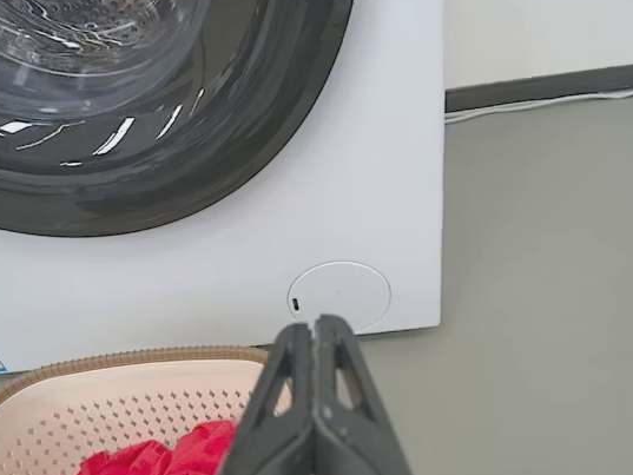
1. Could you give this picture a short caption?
Gripper near washing machine and laundry basket
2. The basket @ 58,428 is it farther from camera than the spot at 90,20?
yes
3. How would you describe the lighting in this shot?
Bright and fairly even
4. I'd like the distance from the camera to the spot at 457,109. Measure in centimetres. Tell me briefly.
About 100.2 cm from the camera.
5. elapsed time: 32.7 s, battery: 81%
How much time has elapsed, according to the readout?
The elapsed time is 32.7 s.
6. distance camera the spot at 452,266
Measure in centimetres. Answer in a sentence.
The camera is 74.9 cm from the spot at 452,266.
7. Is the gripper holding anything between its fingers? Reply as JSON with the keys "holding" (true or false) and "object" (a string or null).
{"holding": false, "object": null}
